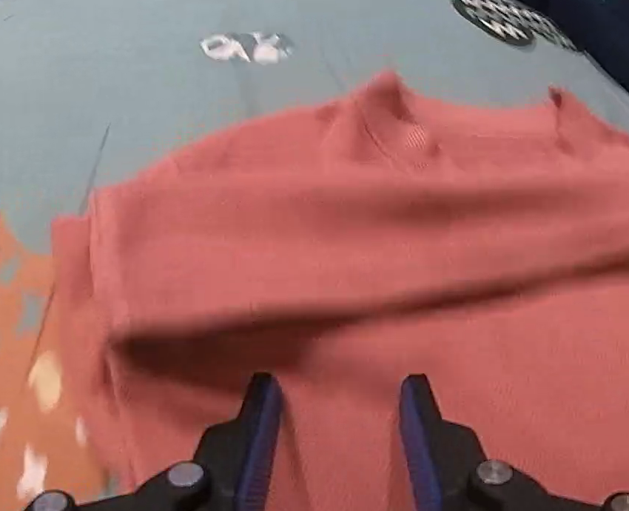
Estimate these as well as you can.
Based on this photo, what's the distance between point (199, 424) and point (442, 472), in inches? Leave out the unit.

2.7

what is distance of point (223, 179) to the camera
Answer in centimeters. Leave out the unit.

15.1

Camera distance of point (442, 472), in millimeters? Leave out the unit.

79

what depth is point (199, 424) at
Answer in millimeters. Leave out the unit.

116

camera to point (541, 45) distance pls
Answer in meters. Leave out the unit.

0.303

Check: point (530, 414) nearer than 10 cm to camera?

No

